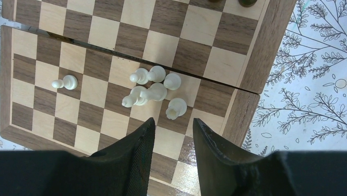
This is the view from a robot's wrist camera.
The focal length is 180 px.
How far must the end effector move forward until its tips are level with the board at (245, 81) in mm? Roughly is fine. Write numbers in words.

Thirty-two millimetres

How far do the fingertips need to slide left or right to match up with the board at (245, 81) in mm? Roughly is fine. Write numbers in words.

Sixty-four millimetres right

